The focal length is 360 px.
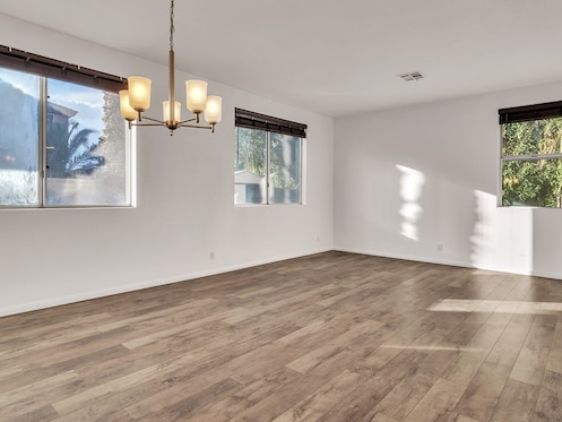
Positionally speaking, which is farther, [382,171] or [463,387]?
[382,171]

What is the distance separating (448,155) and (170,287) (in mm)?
4661

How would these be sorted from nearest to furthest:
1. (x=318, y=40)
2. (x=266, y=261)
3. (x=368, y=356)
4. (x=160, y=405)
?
(x=160, y=405), (x=368, y=356), (x=318, y=40), (x=266, y=261)

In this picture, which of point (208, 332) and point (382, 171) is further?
point (382, 171)

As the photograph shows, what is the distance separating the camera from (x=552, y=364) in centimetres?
246

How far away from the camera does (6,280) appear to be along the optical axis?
10.4ft

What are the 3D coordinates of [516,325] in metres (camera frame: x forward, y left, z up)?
(3.18, -2.03, -0.99)

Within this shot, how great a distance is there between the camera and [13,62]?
10.3ft

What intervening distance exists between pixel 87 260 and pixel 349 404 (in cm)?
300

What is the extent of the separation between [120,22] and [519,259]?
5787 millimetres

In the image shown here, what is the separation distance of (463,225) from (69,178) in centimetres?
546

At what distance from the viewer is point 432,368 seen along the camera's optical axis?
238 cm

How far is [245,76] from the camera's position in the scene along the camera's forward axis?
468cm

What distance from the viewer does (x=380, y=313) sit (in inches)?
135

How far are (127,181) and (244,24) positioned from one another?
2192 mm

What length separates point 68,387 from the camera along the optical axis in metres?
2.07

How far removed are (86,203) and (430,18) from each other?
380cm

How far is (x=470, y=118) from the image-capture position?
557 cm

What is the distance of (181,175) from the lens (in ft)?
14.9

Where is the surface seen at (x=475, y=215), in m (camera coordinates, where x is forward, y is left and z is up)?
(5.56, -2.97, -0.06)

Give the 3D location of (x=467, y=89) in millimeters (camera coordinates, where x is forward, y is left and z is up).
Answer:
(5216, -2698, 1759)

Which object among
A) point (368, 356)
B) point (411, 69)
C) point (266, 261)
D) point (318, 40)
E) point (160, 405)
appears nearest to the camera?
point (160, 405)

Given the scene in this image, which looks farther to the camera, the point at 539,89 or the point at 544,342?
the point at 539,89
